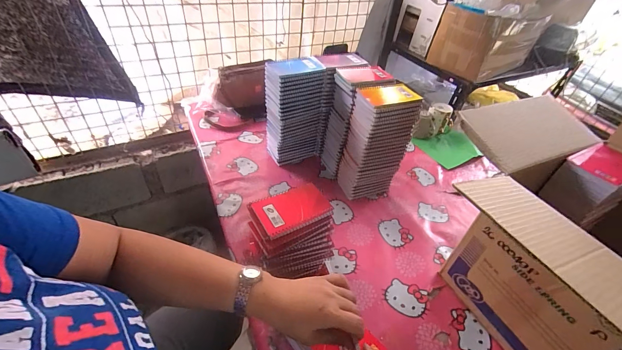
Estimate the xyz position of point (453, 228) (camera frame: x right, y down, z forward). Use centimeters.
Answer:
(36.5, 13.8, 74.2)

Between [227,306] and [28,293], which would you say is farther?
[227,306]

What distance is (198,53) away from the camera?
40.63 inches

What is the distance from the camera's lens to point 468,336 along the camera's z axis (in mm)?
552

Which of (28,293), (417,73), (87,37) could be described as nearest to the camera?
(28,293)

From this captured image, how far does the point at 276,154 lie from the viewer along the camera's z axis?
2.858 ft

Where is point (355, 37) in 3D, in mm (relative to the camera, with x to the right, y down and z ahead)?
(200, -620, 1304)

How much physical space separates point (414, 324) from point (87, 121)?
3.811 ft

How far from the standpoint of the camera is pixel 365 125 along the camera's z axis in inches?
26.24

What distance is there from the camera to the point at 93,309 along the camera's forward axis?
25.6 cm

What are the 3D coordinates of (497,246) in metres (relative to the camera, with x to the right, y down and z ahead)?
(0.322, 0.124, 0.498)

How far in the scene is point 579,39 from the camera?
1.231 metres

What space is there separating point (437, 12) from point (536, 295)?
1.023 m

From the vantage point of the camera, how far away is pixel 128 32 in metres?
0.897

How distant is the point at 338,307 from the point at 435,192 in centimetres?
60.9

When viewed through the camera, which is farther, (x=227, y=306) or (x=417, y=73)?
(x=417, y=73)

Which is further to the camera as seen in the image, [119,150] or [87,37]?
[119,150]

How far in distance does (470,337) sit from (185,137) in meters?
1.159

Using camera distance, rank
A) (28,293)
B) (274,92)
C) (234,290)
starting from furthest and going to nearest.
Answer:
1. (274,92)
2. (234,290)
3. (28,293)

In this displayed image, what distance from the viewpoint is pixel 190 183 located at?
124.6 cm

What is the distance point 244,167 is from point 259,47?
21.65 inches

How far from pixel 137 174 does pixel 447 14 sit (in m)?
1.295

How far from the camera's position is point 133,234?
1.251 ft
